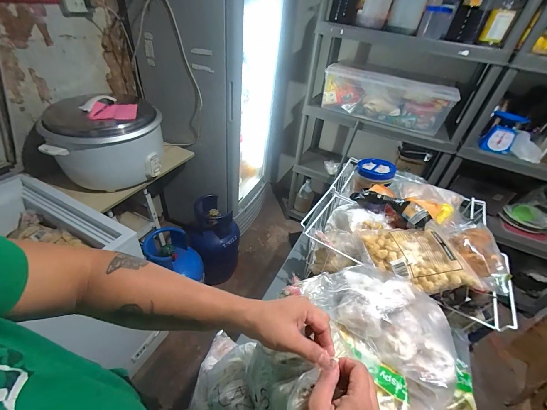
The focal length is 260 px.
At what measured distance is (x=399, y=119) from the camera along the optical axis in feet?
4.34

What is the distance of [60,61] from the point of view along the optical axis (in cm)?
107.5

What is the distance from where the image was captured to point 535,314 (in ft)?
4.85

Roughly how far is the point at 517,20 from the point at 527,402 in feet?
5.39

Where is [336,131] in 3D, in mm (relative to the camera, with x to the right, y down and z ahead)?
(419, -487, 1689)

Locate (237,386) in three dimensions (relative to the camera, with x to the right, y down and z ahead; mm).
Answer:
(-62, 316, 441)

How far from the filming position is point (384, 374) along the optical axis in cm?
46.2

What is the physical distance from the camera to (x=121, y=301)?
312 mm

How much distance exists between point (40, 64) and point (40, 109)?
6.90 inches

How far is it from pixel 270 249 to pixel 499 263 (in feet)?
4.52

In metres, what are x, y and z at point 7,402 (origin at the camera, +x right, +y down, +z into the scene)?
(-0.202, 0.151, 0.194)

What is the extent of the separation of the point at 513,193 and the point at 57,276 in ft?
6.07

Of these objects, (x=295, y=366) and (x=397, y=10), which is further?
(x=397, y=10)

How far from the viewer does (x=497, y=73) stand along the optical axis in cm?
103.6

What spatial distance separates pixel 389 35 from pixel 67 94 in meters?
1.48

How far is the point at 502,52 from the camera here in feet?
3.23

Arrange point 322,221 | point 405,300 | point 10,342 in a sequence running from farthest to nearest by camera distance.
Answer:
1. point 322,221
2. point 405,300
3. point 10,342

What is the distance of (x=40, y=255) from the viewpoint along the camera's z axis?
0.29 m

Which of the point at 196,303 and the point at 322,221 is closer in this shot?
the point at 196,303

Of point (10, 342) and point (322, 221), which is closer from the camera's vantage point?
point (10, 342)

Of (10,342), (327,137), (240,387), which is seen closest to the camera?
(10,342)

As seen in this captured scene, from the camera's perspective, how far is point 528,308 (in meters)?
1.51

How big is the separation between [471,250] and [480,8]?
3.409 feet
